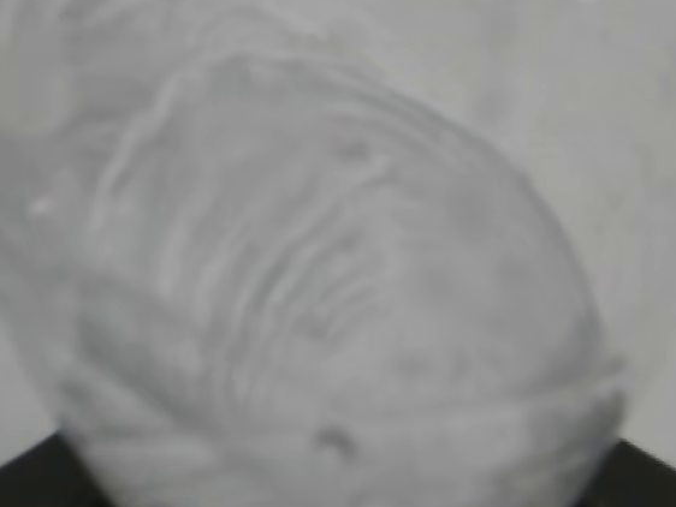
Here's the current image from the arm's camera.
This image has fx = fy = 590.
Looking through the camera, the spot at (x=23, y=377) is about 298 millimeters away.
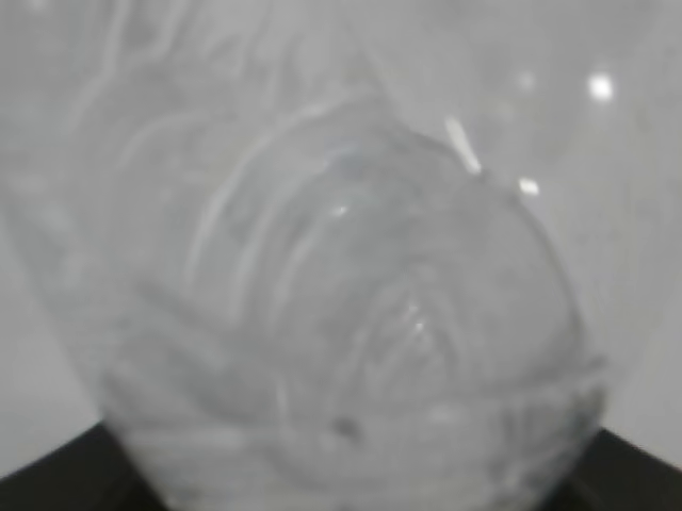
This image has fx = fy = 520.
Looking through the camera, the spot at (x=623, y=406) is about 291 millimeters away.
